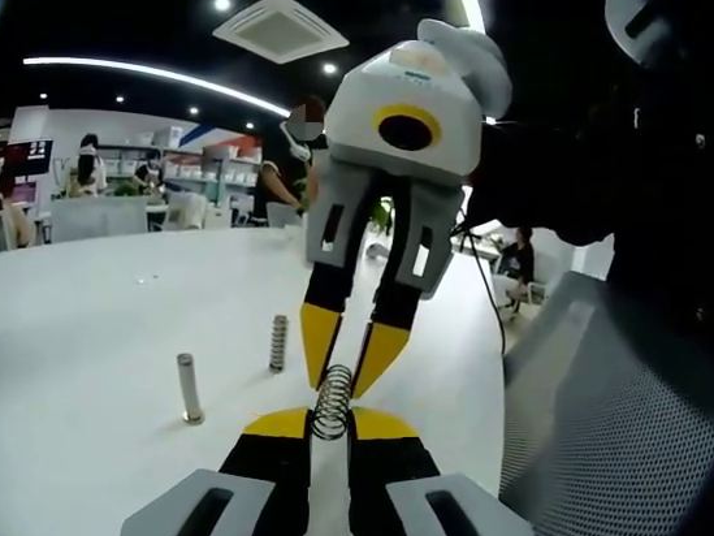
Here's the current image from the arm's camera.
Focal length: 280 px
1. What's the extra depth of the spot at (220,263) beyond the spot at (159,462), in cm?
50.0 cm
2. What's the extra depth of the spot at (141,181) beyond the coils seen at (333,401), in cm?
280.5 cm
3. What's the extra depth of the spot at (457,341) beyond the spot at (370,178), in cm?
24.7 cm
4. What's the extra depth of the spot at (173,104) beyond the spot at (341,223), in cm?
301.3 cm
5. If you stretched a string from the spot at (220,263) straight to the coils seen at (333,401), how long would it be, in cm?
58.7 cm
6. How far apart, point to point, are the spot at (173,104) and the spot at (457,341), in cm?
500.6 cm
7. Could you tell me how far apart the spot at (141,181) and the spot at (370,178) really are, in cm?
432.7 cm
